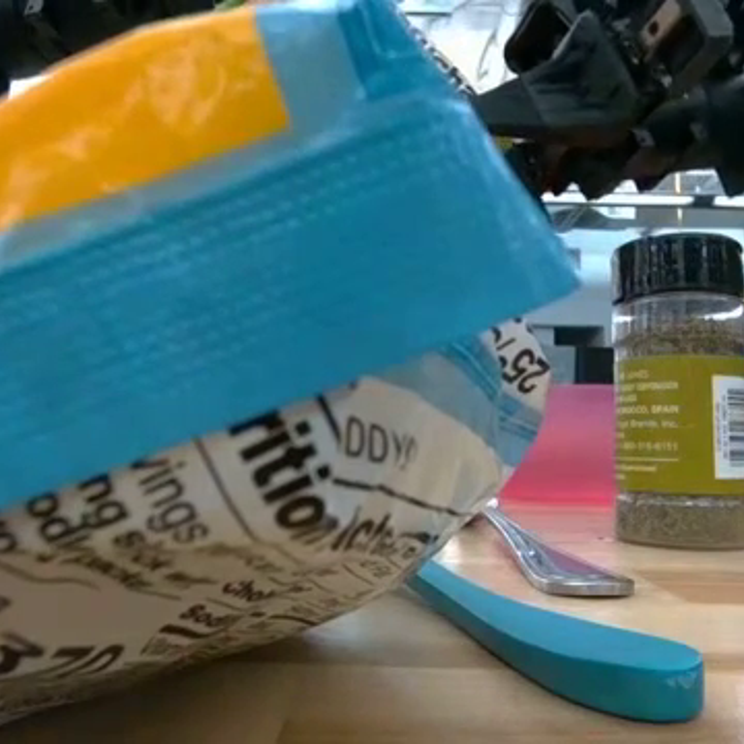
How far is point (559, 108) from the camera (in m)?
0.309
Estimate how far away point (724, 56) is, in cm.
27.8
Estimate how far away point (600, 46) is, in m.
0.307
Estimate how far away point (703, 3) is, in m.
0.274
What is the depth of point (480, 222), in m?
0.434
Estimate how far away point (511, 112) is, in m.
0.307
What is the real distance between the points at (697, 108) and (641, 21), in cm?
7.0
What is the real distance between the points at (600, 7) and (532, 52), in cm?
4.5
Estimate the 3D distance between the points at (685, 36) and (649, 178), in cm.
9.8
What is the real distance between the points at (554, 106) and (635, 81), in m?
0.036
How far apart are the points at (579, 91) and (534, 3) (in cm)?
7.8
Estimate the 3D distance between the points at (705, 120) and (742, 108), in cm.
3.1
